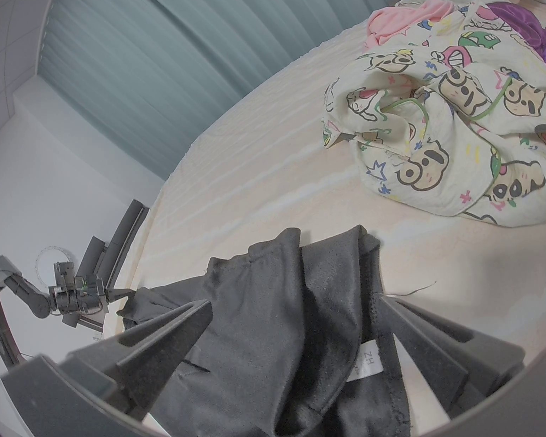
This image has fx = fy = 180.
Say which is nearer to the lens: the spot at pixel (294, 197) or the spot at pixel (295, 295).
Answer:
the spot at pixel (295, 295)
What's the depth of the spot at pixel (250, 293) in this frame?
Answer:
~16.7 cm
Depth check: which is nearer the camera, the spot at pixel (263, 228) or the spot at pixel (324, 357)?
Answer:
the spot at pixel (324, 357)
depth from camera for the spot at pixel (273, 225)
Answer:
~20.5 cm
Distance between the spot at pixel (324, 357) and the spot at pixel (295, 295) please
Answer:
~4.8 cm
